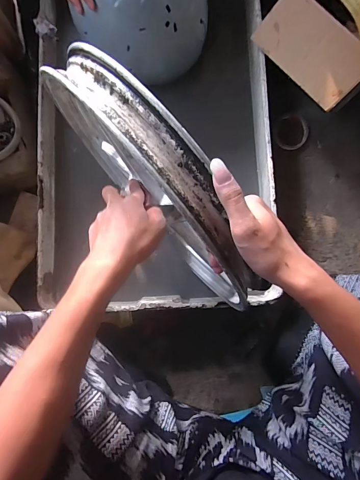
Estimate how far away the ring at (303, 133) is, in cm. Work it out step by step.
Opposite edges: (291, 114), (291, 151)
Actual span ≈ 8.8 cm
Span in the image = 151 - 114 = 37 px
Focal length ≈ 300 px
Distance = focal length · actual span / span in the image = 300 · 8.8 / 37 = 71.4 cm
